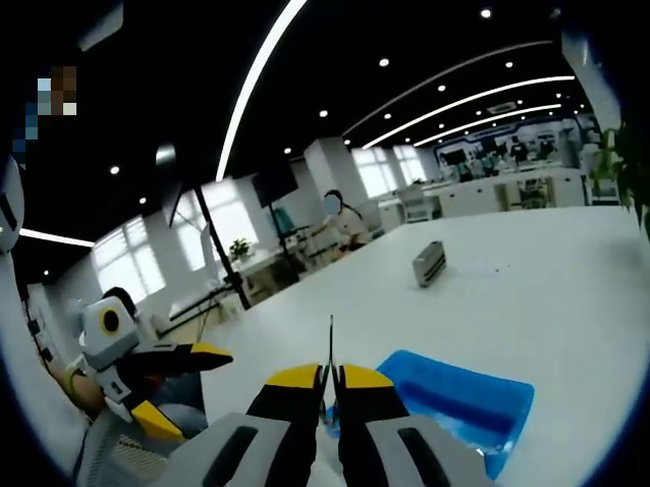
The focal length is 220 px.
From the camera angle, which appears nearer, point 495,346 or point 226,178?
point 495,346

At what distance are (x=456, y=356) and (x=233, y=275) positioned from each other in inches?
34.43

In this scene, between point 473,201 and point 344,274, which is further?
point 473,201

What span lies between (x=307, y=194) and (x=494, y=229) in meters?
4.541

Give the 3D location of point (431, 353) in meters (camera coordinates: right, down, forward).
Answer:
(0.148, 0.149, 0.243)

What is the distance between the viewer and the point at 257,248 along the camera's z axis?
4289mm

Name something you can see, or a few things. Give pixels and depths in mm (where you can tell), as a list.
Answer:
- tweezers (330, 340)
- container (447, 401): 152 mm

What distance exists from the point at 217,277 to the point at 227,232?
3637 millimetres

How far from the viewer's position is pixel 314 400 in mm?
62

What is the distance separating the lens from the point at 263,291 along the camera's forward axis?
128.59 inches

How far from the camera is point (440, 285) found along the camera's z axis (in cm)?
40.6

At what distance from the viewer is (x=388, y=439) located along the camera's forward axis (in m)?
0.039

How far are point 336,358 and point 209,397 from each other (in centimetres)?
25.7

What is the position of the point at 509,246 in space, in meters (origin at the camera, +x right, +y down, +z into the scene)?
(0.491, -0.006, 0.417)

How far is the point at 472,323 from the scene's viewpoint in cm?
25.6

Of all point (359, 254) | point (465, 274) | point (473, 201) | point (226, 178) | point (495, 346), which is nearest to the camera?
point (495, 346)

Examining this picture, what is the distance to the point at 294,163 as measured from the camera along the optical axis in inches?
190.13

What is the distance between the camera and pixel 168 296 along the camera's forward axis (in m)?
3.240
